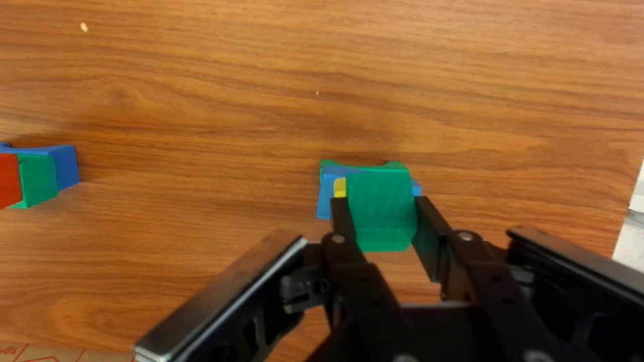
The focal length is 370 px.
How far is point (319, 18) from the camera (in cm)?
24.5
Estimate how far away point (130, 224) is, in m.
0.29
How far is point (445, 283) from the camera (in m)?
0.13
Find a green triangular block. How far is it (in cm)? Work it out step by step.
Pixel: (381, 208)
Opposite edges: (375, 168), (391, 252)
Size in pixels = sqrt((391 - 375)**2 + (252 - 168)**2) = 86 px
True size ~ 3.8 cm
Distance from the camera = focal length * true size / size in pixels = 370 * 3.8 / 86 = 16.3 cm
